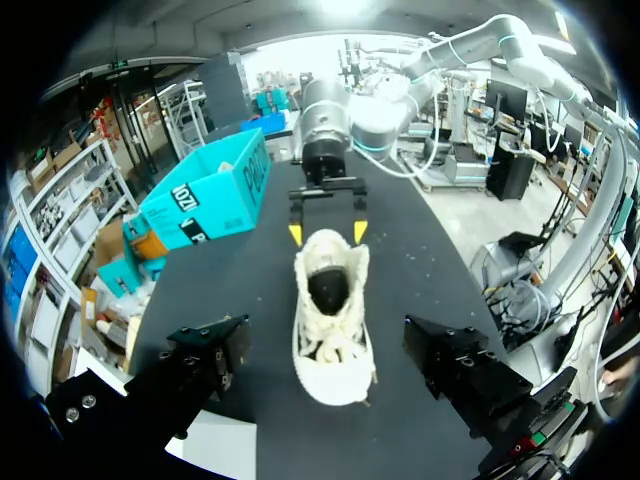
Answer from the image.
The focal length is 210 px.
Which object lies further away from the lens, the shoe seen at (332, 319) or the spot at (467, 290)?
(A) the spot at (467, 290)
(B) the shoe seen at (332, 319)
A

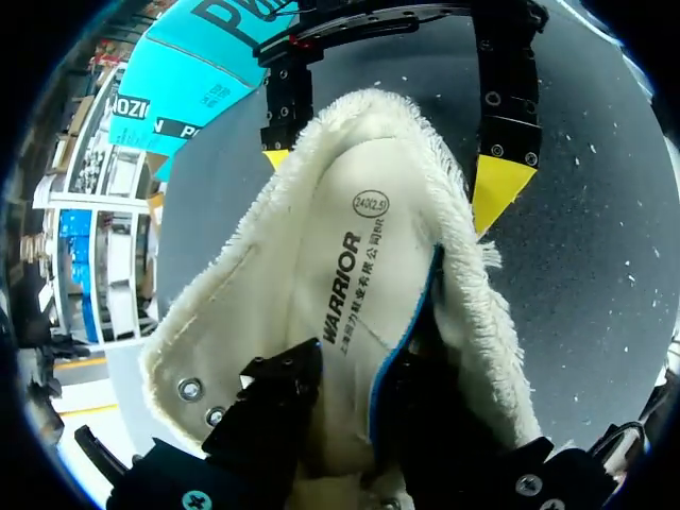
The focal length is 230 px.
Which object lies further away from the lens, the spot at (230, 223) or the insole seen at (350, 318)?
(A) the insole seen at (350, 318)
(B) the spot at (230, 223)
B

